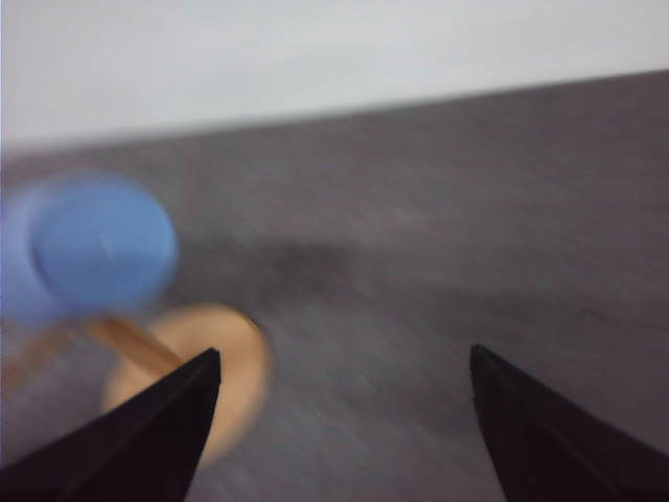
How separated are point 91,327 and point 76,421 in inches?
6.83

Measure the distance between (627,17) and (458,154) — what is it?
20.1 centimetres

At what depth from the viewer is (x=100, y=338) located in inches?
12.90

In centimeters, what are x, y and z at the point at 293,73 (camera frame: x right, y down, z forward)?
(-6.4, -22.3, 60.1)

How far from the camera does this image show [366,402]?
363 millimetres

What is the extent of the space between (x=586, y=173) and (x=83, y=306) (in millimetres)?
412

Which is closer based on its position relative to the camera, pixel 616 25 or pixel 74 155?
pixel 616 25

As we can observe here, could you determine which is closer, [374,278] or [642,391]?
[642,391]

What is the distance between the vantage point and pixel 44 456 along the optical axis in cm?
7.5

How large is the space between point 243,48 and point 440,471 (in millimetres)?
516

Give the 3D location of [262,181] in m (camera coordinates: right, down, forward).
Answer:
(-0.097, -0.082, 0.568)

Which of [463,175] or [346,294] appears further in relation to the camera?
[463,175]

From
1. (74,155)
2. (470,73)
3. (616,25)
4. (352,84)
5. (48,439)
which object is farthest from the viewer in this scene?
(74,155)

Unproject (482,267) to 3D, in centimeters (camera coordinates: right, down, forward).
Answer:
(11.9, 1.5, 40.5)

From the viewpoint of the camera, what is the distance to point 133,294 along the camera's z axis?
25.5 centimetres

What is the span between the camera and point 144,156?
68.6 centimetres

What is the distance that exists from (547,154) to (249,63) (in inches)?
14.81

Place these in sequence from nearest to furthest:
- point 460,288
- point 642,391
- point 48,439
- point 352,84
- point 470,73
point 642,391
point 460,288
point 48,439
point 470,73
point 352,84

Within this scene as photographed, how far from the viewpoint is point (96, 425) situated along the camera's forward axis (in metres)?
0.085

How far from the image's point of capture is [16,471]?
7.1cm

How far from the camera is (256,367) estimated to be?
1.313ft

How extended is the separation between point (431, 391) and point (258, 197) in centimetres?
30.7

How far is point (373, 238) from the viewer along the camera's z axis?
18.11 inches
